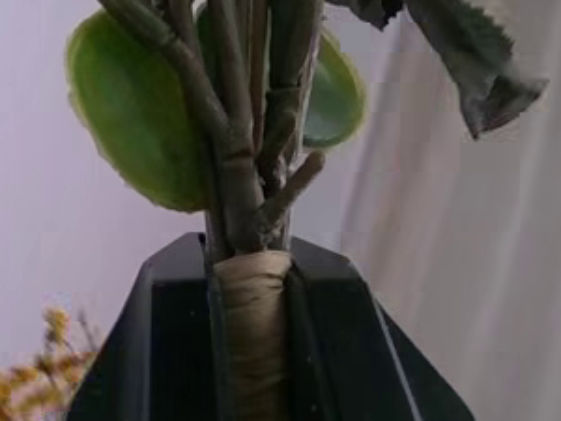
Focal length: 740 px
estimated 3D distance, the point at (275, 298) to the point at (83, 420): 0.026 m
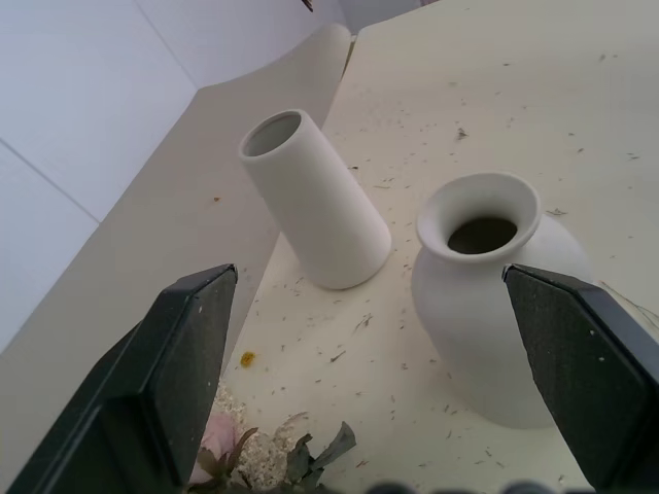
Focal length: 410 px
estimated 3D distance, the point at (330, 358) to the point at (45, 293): 0.525 m
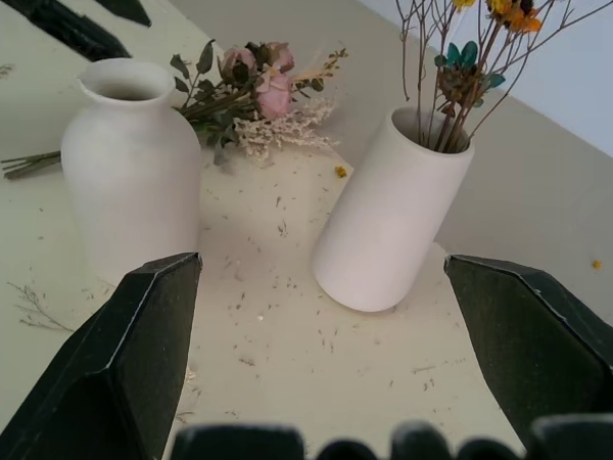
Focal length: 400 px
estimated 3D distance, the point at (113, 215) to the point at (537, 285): 0.216 m
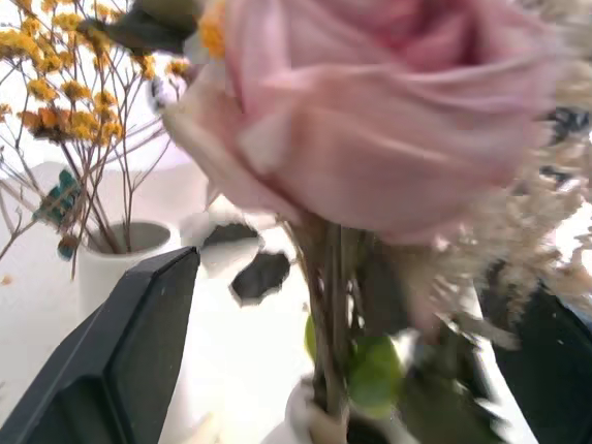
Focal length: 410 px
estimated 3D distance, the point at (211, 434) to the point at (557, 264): 0.268 m
